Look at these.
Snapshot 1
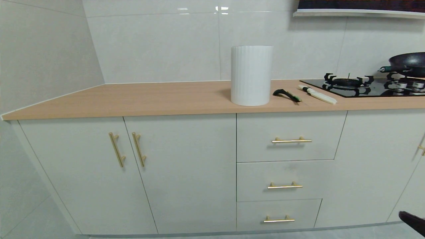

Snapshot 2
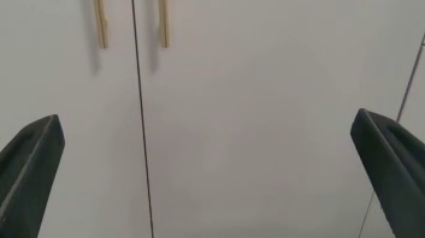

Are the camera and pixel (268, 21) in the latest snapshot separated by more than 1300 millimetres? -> nope
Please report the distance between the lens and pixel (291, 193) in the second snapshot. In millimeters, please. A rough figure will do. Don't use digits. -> six hundred ninety-four millimetres
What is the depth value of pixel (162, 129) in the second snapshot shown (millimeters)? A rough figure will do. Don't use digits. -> six hundred two millimetres
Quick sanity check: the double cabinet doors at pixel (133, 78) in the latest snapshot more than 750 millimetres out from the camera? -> nope
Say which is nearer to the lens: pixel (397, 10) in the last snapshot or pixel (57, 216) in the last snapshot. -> pixel (397, 10) in the last snapshot
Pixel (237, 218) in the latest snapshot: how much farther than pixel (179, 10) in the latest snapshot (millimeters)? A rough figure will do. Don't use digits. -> two hundred two millimetres
